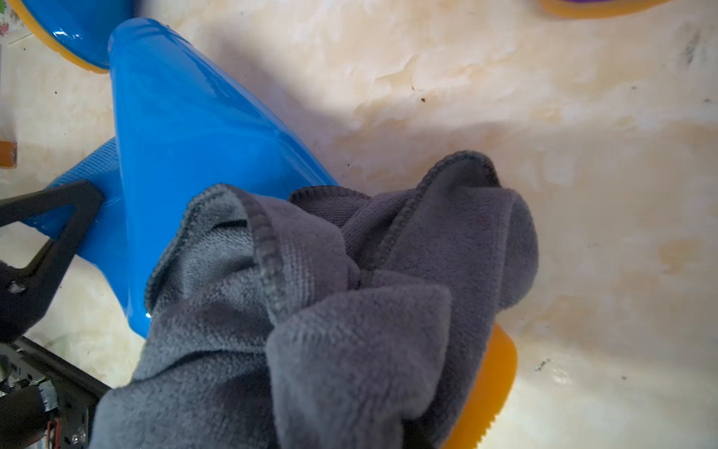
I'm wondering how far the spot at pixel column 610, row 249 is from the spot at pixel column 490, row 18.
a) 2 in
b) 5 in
b
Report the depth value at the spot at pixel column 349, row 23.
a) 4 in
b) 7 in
b
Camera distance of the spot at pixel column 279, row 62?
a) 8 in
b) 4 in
a
